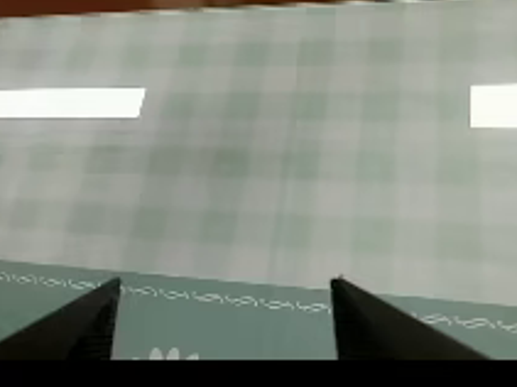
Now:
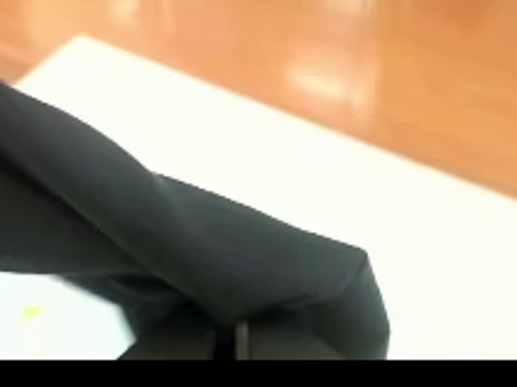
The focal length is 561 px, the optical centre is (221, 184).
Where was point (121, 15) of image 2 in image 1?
out of view
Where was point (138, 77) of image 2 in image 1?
out of view
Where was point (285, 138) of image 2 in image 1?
[130, 47]
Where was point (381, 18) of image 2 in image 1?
out of view
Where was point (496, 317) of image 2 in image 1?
[430, 138]
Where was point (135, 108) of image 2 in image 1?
out of view
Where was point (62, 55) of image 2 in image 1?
out of view
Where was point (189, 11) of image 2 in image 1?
out of view
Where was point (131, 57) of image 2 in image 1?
out of view
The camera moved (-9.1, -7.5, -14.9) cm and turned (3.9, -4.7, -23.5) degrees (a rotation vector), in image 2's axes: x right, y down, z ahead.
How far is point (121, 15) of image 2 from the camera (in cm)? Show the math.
Same point in image 1: out of view, so can't triangulate
Depth ≈ 111.2 cm
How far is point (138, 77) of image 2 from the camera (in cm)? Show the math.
Same point in image 1: out of view, so can't triangulate
Depth ≈ 100.5 cm
